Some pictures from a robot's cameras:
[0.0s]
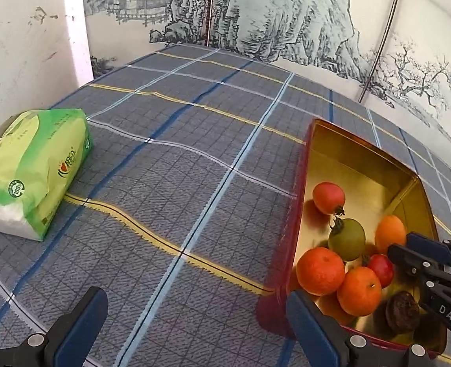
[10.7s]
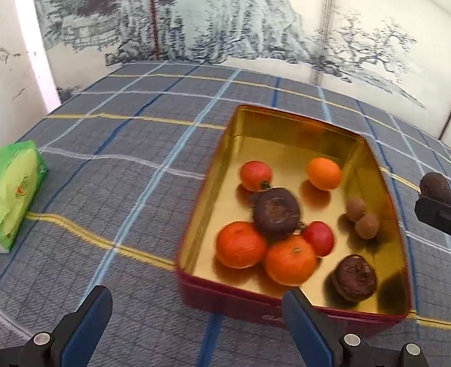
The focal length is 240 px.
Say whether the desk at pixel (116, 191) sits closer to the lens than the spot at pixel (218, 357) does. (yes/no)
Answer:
no
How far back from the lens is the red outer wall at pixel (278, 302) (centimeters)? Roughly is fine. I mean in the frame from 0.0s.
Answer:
about 12 centimetres
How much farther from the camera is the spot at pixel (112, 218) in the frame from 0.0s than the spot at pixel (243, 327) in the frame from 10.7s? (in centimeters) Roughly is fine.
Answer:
2 centimetres
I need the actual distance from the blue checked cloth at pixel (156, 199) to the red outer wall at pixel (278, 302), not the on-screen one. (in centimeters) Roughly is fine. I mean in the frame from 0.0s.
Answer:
about 13 centimetres
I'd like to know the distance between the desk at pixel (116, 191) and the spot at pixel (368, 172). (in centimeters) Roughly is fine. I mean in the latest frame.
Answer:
about 29 centimetres
